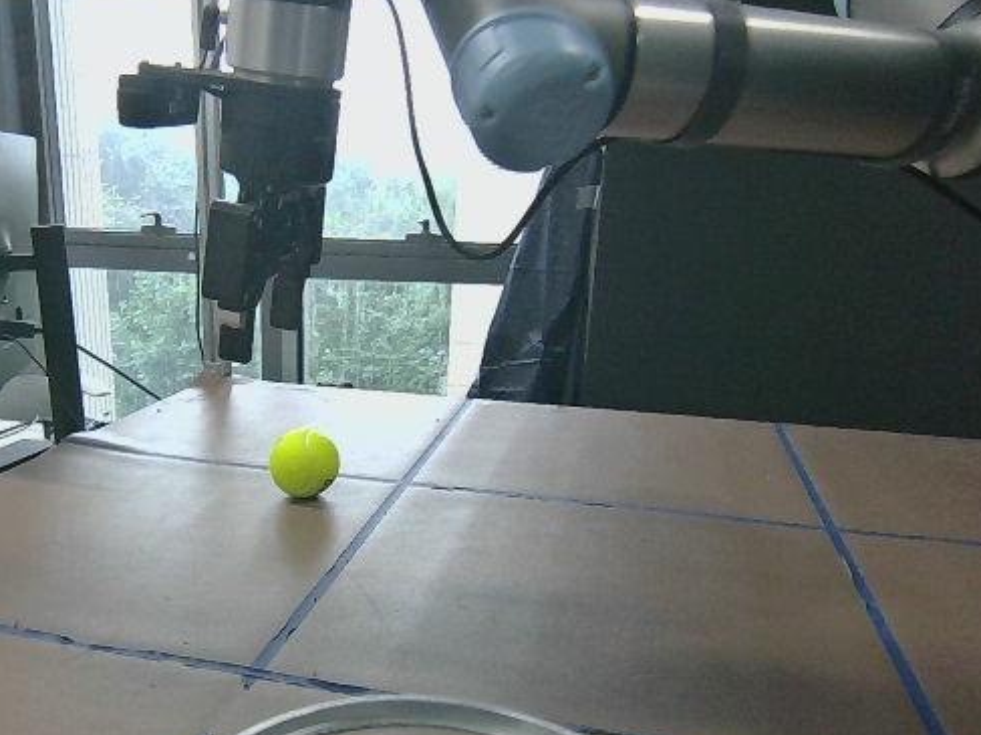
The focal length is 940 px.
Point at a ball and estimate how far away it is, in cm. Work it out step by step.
Pixel: (303, 458)
Edges: (279, 486), (329, 436)
Apparent size = √((329 − 279)² + (486 − 436)²) = 71 px
Actual size ≈ 6.7 cm
Depth = focal length × actual size ÷ apparent size = 940 × 6.7 ÷ 71 = 88.7 cm
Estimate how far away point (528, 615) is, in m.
0.676
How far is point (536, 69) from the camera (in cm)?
42.5
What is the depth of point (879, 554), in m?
0.793
